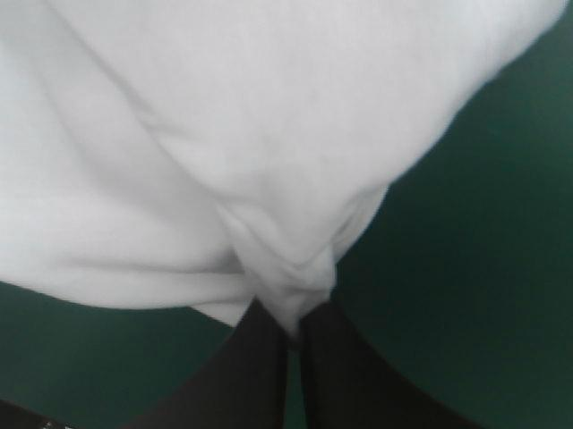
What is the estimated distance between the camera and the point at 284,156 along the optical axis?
75 mm

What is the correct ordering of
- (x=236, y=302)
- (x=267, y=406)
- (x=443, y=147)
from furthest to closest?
(x=236, y=302)
(x=443, y=147)
(x=267, y=406)

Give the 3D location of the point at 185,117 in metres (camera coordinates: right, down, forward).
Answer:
(-0.017, -0.013, 0.076)

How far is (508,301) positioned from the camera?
0.108 metres

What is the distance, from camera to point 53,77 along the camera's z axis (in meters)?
0.103

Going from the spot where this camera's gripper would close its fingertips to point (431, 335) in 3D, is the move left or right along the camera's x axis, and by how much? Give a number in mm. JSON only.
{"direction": "right", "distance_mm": 38}

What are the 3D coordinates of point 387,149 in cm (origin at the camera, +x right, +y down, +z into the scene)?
(1.7, -0.7, 7.2)

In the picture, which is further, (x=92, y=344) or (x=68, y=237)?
(x=92, y=344)

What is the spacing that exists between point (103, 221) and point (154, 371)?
7.2 cm

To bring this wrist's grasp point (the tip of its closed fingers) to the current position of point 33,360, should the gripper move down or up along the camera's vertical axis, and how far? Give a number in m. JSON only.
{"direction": "down", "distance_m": 0.038}

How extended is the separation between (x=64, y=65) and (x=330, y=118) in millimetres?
66

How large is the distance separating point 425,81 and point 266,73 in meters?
0.025

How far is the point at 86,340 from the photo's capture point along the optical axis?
16.9 cm

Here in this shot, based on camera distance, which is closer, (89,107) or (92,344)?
(89,107)

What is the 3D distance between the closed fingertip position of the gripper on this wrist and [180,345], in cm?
5.2

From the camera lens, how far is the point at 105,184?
4.55 inches

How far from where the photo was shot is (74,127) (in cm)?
10.7

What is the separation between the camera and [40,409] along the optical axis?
20.6 centimetres

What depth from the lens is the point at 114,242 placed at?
123mm

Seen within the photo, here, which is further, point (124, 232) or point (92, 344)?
point (92, 344)

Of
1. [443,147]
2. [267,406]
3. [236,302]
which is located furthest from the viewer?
[236,302]

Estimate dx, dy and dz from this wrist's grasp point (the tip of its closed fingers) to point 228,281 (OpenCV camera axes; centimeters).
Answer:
(-1.7, -0.8, 0.1)

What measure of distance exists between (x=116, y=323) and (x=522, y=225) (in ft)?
0.435

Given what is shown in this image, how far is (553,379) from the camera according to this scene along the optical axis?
11.4 cm

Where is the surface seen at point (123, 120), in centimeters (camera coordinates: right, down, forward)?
(-3.8, -1.7, 10.3)

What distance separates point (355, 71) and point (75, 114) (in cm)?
7.1
